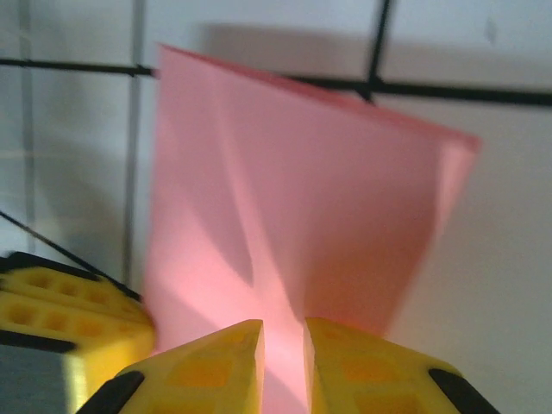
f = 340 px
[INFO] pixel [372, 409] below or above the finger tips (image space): Below.
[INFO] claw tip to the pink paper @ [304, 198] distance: 0.039 m.
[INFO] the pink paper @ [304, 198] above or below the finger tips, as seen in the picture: Above.
